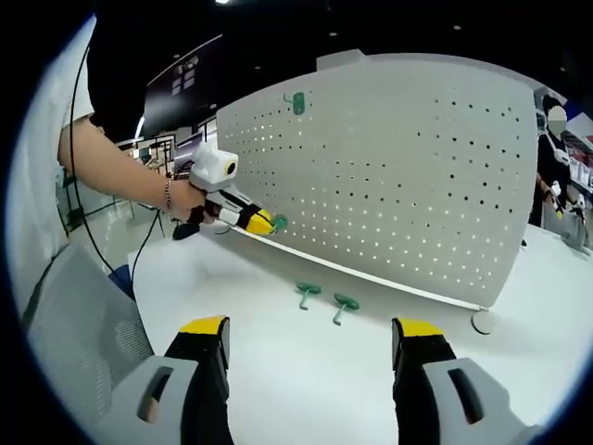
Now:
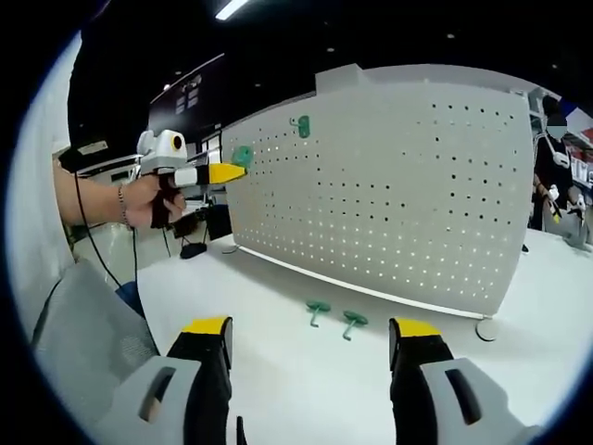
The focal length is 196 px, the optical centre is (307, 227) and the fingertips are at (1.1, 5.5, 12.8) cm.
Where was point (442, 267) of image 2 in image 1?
[439, 253]
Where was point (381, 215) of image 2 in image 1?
[376, 195]
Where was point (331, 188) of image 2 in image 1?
[325, 166]
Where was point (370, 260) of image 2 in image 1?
[363, 242]
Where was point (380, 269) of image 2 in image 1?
[374, 251]
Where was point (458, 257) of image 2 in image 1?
[456, 243]
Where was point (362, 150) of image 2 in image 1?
[359, 127]
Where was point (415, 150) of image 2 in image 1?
[414, 129]
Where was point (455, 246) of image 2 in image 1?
[453, 231]
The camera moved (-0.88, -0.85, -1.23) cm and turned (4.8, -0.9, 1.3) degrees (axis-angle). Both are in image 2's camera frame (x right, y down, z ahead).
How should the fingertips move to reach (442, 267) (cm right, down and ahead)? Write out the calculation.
Match in image 1: (439, 253)
Lens distortion: too large to triangulate
Depth by eye: about 25.8 cm
Right of the camera: about 21.7 cm
Down from the camera: about 6.4 cm
From the fingertips = (right, down, depth) - fingertips = (21.7, 6.4, 25.8) - (1.1, 5.5, 12.8) = (20.6, 0.9, 13.0) cm
If I closed now, would that point be between the fingertips? no
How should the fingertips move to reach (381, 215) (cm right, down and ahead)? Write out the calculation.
Match in image 1: (376, 195)
Lens distortion: small
Corrected for the turn = (376, 195) rotated by (-4.8, 0.9, -1.3) degrees = (378, 210)
Disparity in y = 210 - 215 = -5 px, too small to triangulate
Depth by eye: about 30.3 cm
Right of the camera: about 11.9 cm
Down from the camera: about -2.0 cm
From the fingertips = (right, down, depth) - fingertips = (11.9, -2.0, 30.3) - (1.1, 5.5, 12.8) = (10.8, -7.5, 17.5) cm
If I closed now, would that point be between the fingertips? no
